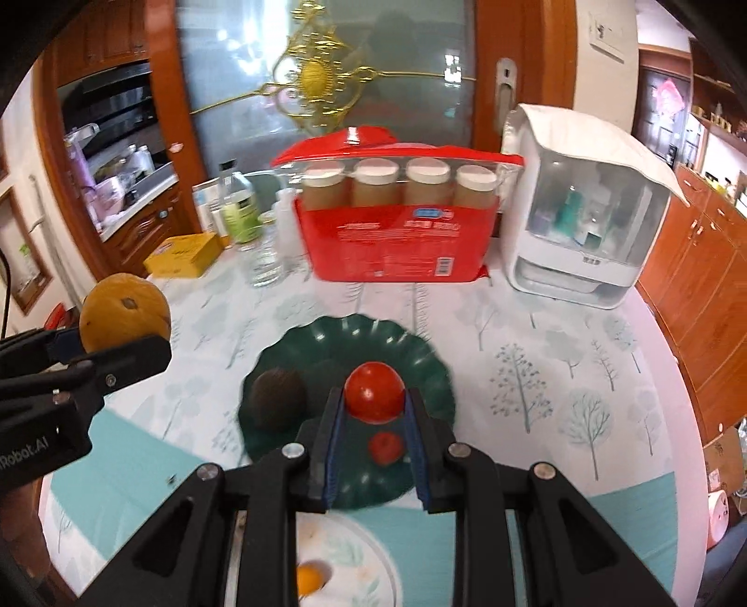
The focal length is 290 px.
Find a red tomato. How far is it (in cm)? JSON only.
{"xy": [374, 388], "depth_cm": 11.2}
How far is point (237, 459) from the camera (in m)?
0.27
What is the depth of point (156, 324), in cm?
10.5
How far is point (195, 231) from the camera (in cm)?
61.7
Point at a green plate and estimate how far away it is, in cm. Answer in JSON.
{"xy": [325, 349], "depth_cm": 36.2}
